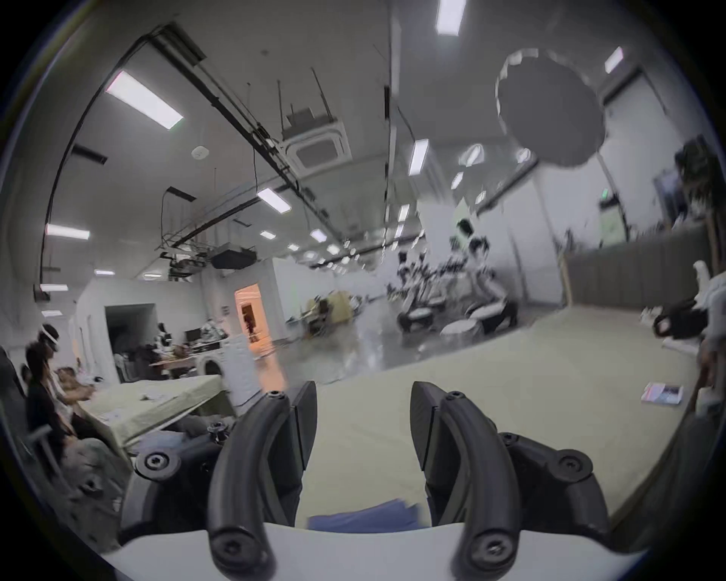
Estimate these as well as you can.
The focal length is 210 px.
Prompt: which one is more distant the surface at (x=496, y=149) or the surface at (x=311, y=376)
Response: the surface at (x=496, y=149)

Prompt: Is the surface at (x=324, y=150) less than 4.5 ft out from the lens? True or false?
Response: false

Prompt: In this image, which is closer: the surface at (x=411, y=163) or the surface at (x=199, y=200)?
Response: the surface at (x=411, y=163)

Prompt: Work out how far the surface at (x=391, y=150) is from the camera's viewpoint. [feet]
Response: around 15.5 ft

Prompt: Checking: how far is the surface at (x=508, y=134) from my camera right now, in feet?
Response: around 17.6 ft

